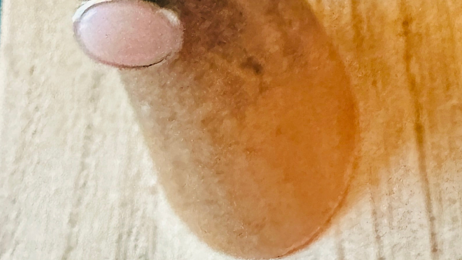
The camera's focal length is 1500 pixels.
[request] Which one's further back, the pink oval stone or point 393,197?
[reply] point 393,197
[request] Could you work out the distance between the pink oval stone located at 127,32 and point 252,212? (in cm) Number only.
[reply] 3.4
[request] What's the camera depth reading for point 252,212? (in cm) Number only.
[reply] 18.3
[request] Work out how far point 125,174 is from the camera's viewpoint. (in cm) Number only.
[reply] 20.4
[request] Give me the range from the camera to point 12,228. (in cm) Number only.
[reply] 20.7
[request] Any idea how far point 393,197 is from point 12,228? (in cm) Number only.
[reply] 5.5
